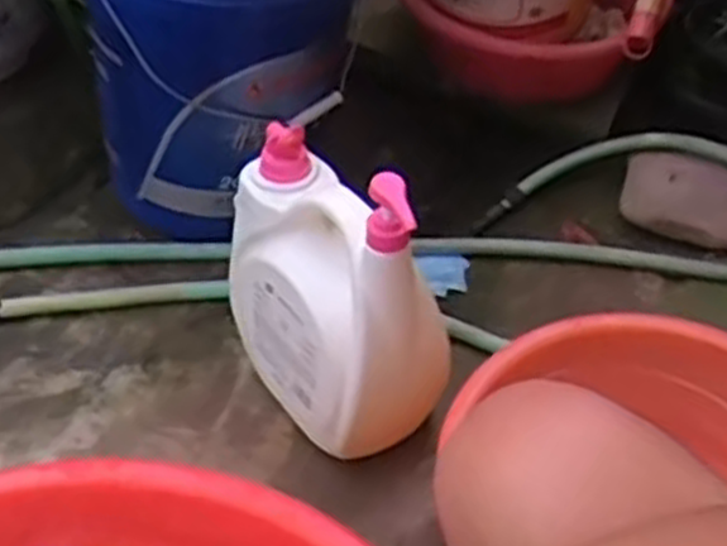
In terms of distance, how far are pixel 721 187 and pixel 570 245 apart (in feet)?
0.64

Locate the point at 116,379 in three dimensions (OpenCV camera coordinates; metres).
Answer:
(-0.258, 0.112, 1.022)

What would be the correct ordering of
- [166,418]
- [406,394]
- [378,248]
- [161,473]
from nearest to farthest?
[161,473] → [378,248] → [406,394] → [166,418]

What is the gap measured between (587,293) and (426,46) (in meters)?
0.40

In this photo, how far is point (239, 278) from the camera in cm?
96.4

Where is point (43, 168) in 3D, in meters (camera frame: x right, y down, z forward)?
(-0.389, -0.127, 1.191)

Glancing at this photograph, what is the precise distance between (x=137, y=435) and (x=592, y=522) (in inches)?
27.50

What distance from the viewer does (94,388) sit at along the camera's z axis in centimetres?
101.5

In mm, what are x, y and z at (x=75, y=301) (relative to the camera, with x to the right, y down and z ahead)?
(-314, 31, 1067)

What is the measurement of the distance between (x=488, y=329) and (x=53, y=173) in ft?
1.86

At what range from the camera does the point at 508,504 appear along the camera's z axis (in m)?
0.36

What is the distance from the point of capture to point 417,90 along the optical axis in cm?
133.0

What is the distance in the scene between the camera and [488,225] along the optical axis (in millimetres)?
1179

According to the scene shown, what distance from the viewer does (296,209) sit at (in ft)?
2.86

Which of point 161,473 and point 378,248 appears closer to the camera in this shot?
point 161,473

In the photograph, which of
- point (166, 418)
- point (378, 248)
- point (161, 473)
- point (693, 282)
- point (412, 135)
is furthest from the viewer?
point (412, 135)

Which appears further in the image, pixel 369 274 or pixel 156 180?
pixel 156 180

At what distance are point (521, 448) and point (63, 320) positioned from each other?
0.79 m

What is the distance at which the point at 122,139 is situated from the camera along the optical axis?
1.10 meters

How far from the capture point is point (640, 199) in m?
1.15

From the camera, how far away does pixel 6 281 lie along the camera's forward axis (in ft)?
3.61

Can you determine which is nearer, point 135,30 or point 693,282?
point 135,30

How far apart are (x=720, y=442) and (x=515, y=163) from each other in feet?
1.86
